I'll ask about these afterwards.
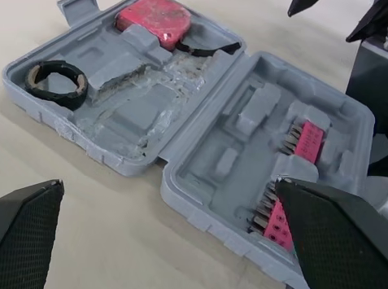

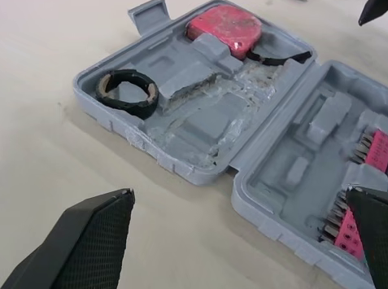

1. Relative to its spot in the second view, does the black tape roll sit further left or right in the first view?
left
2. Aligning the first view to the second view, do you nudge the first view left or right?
right
